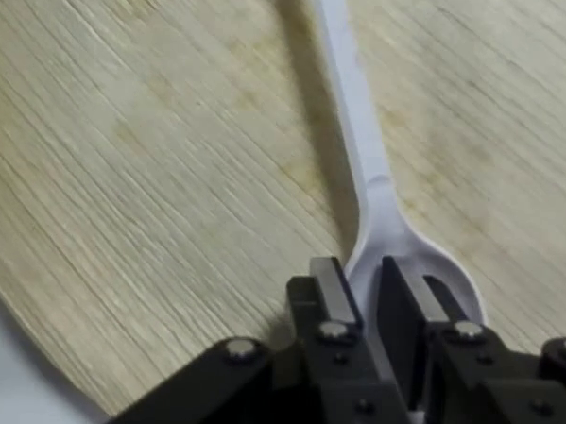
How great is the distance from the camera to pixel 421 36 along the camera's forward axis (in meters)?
0.188

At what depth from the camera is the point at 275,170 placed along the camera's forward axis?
0.628 feet

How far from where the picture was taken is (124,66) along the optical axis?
0.638 ft

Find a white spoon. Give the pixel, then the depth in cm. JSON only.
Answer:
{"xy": [347, 73], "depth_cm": 18.3}

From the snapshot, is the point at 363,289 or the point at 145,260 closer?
the point at 363,289

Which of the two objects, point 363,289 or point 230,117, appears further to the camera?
point 230,117

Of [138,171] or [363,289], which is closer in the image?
[363,289]

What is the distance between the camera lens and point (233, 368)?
0.375 feet

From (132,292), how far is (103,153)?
40mm

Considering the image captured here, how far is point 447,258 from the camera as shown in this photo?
0.581 feet

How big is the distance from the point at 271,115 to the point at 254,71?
0.52 inches

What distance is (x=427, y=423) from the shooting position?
0.133 m

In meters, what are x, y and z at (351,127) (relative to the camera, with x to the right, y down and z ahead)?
(0.017, -0.022, 0.179)

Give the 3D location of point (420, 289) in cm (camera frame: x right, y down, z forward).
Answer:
(3.0, 1.7, 15.3)

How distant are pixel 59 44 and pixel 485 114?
118 mm

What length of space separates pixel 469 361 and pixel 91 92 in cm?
12.7

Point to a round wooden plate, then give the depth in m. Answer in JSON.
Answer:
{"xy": [133, 168], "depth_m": 0.194}

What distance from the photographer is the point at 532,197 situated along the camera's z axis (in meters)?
0.185

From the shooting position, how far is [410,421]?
9.9 cm
